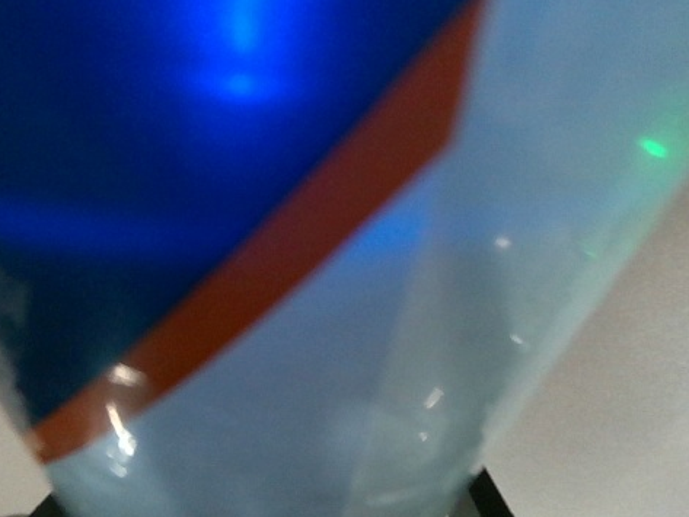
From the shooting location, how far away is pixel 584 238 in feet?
0.482

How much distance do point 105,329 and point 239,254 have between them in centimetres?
4.4

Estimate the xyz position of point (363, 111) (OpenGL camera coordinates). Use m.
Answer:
(0.004, 0.029, -0.112)

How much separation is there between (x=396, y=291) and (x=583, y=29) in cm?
7.0

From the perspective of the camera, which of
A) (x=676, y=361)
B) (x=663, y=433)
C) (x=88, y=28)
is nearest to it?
(x=88, y=28)

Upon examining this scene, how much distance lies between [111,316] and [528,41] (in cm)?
11.3

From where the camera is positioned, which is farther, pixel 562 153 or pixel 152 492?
pixel 152 492

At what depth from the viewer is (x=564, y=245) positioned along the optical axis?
5.83 inches

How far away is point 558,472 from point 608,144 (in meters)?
0.163

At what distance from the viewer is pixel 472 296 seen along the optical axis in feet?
0.505

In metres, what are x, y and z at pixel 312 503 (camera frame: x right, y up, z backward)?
(-0.011, -0.080, -0.182)

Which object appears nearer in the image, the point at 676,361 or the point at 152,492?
the point at 152,492

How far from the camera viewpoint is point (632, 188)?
0.137 m

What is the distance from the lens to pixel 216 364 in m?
0.150

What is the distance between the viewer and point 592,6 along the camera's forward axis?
0.106m

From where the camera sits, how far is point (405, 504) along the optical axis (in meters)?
0.218

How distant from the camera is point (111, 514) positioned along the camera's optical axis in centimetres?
14.7

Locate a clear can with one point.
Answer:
(287,210)
